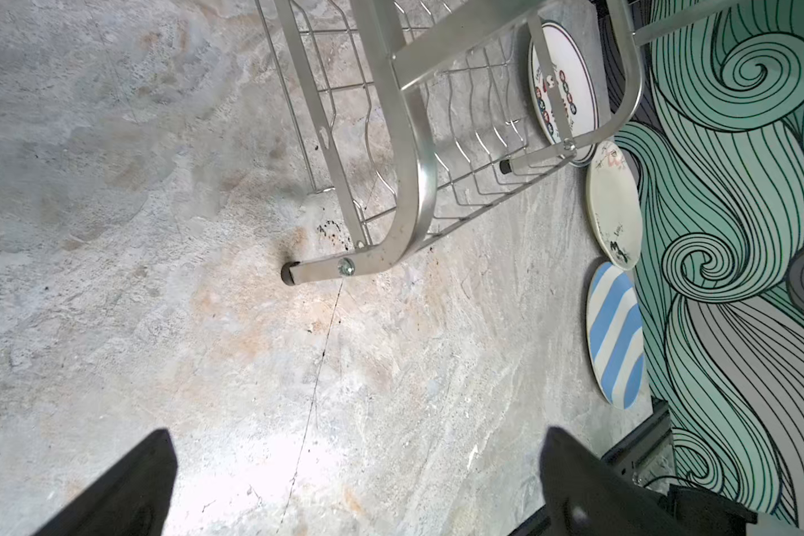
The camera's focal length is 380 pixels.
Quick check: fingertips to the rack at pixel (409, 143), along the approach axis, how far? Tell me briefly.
That'd be 8.1 centimetres.
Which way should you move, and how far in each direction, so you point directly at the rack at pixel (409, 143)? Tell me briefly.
Move 2.1 centimetres right and 4.9 centimetres up to align with the rack at pixel (409, 143).
